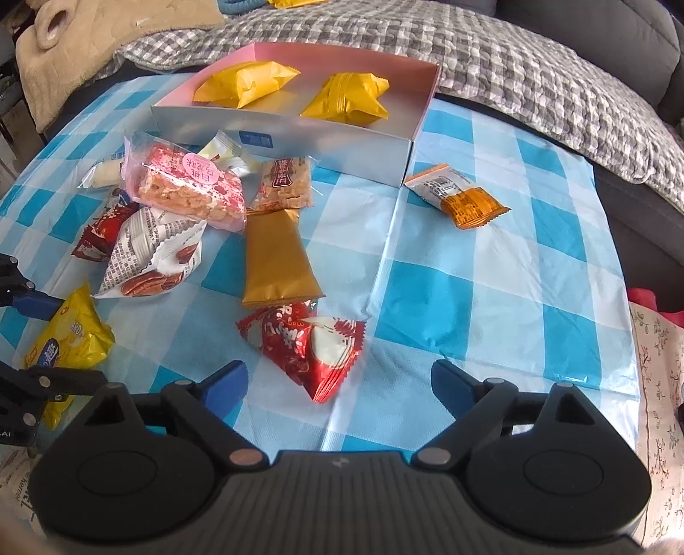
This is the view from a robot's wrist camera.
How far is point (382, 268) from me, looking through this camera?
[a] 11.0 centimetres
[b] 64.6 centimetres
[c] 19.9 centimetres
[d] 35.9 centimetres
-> [c] 19.9 centimetres
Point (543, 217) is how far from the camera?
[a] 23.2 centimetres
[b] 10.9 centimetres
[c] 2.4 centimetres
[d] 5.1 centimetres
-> [a] 23.2 centimetres
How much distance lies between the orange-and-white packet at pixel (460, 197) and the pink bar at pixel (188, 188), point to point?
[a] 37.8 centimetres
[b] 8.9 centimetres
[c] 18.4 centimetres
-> [c] 18.4 centimetres
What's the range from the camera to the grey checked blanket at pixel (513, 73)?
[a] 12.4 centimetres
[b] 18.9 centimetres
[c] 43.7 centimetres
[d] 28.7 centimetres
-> [d] 28.7 centimetres
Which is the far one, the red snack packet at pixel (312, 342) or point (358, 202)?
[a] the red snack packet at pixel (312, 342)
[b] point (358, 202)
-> [b] point (358, 202)
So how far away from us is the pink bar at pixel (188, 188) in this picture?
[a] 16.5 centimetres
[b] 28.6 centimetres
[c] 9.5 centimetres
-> [a] 16.5 centimetres
